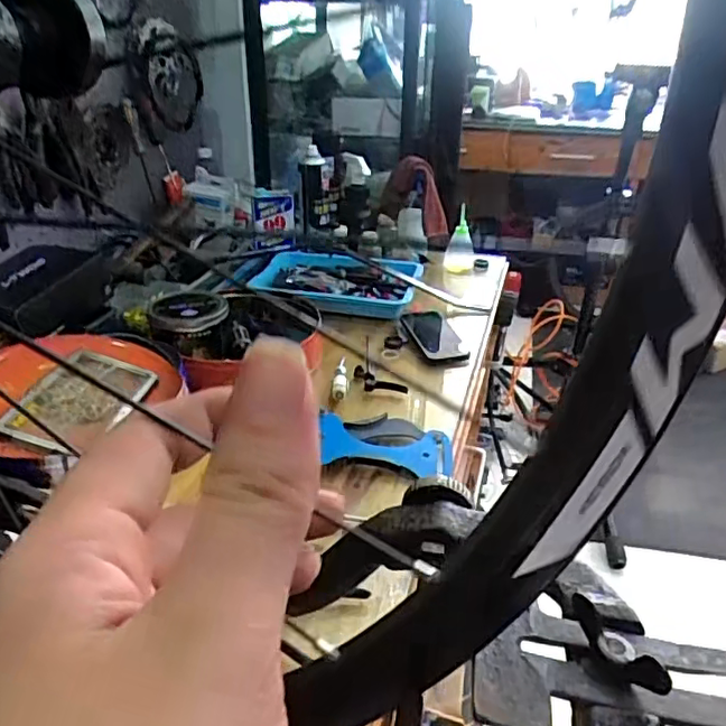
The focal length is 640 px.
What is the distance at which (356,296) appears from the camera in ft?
4.021

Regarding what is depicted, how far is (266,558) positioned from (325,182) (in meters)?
1.296

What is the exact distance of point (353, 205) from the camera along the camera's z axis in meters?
1.432

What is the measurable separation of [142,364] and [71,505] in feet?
2.682

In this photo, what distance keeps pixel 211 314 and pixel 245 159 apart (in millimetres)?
606

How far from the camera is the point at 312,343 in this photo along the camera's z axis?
1114mm

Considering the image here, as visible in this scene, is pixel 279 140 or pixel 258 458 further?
pixel 279 140

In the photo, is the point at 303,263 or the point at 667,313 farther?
the point at 303,263

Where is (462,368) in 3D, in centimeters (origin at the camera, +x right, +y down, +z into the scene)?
(16.7, 0.8, 107.6)

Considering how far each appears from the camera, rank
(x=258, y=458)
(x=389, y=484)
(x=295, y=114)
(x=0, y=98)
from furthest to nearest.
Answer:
(x=295, y=114) → (x=0, y=98) → (x=389, y=484) → (x=258, y=458)

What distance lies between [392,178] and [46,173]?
733 millimetres

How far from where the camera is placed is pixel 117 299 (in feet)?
3.685

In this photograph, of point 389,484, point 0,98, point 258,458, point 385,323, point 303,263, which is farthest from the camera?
point 303,263

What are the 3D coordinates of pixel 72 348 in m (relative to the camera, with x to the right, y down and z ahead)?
(-0.400, -0.019, 0.882)

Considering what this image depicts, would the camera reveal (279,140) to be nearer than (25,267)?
No

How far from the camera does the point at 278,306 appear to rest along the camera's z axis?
3.805ft

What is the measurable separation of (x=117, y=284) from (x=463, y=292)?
2.404 ft

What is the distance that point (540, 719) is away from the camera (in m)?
0.170

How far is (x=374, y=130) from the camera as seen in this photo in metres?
1.488

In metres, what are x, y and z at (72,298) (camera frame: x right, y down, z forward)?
(-0.484, -0.107, 1.066)

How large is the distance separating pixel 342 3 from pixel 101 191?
630 mm

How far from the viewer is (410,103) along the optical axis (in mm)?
1679

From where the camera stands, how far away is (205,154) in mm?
1393
